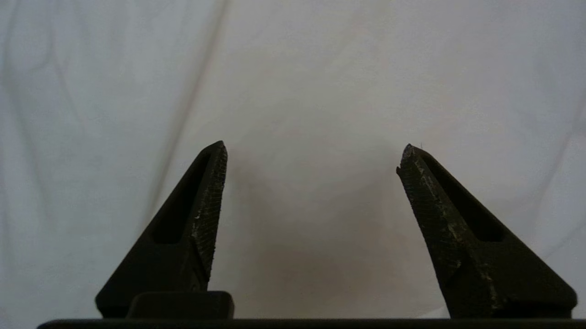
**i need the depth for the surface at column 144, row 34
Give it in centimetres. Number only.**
13.7

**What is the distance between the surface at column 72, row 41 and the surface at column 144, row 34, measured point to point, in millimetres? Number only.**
33

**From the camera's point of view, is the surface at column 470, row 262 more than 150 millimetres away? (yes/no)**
no

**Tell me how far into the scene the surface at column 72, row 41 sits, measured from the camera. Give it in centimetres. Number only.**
13.6

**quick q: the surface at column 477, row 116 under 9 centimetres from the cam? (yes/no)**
no

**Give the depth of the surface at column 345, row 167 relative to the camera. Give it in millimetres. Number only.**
142

